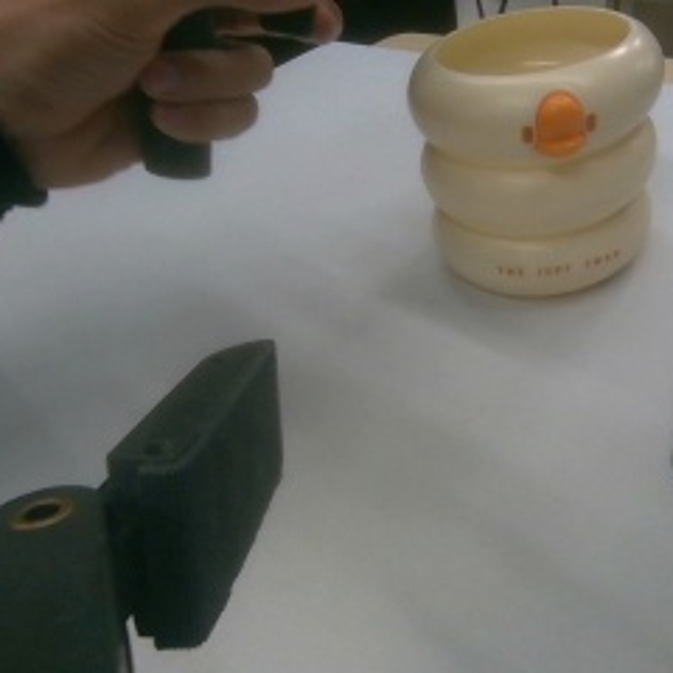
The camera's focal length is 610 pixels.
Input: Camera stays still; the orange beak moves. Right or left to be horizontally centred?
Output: left
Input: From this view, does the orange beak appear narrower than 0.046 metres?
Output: yes
